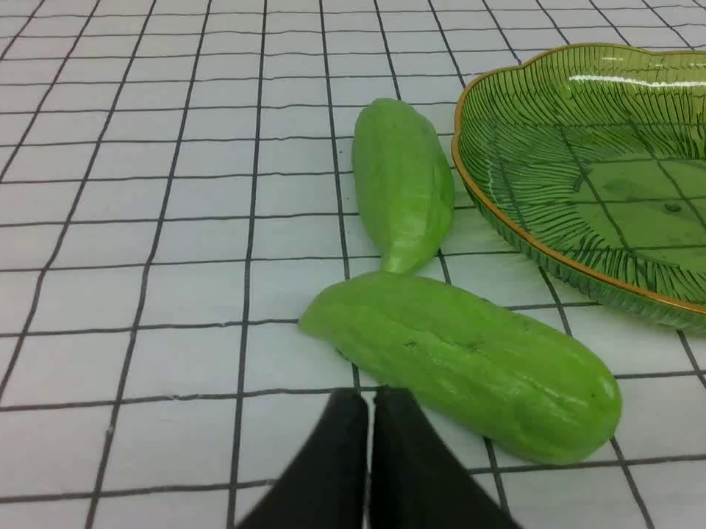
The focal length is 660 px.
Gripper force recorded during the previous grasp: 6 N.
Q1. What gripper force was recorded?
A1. 6 N

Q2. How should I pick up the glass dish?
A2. Grip it gently but securely by the rim and keep it level, since glass can chip or slip.

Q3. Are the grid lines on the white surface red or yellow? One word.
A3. Black

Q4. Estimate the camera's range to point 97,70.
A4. ~477mm.

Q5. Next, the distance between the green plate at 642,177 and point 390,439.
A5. ~351mm.

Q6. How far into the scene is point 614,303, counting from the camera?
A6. ~288mm.

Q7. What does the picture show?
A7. Two green, elongated vegetable-like objects lie on a white surface with a black grid, beside a green glass dish with a gold rim.

